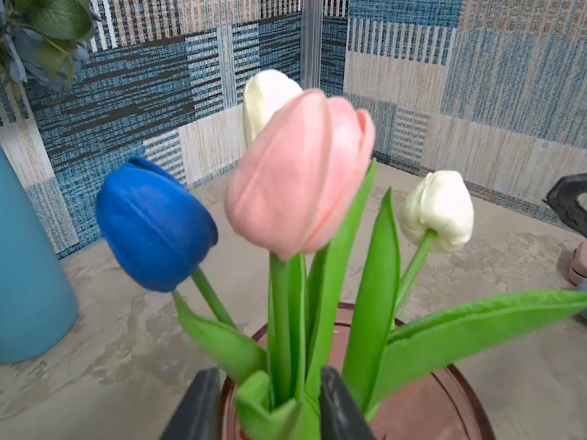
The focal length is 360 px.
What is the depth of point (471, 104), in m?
0.643
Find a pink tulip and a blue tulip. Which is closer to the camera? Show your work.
Pink tulip: pixel (302, 169), depth ≈ 8.6 cm
Blue tulip: pixel (159, 229), depth ≈ 11.9 cm
Comparison: 8.6 < 11.9
Answer: pink tulip
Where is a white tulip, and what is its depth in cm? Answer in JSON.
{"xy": [438, 204], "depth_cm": 18.6}
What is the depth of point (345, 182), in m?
0.090
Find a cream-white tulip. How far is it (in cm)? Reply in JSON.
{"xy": [270, 88], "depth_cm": 13.6}
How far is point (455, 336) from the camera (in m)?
0.140
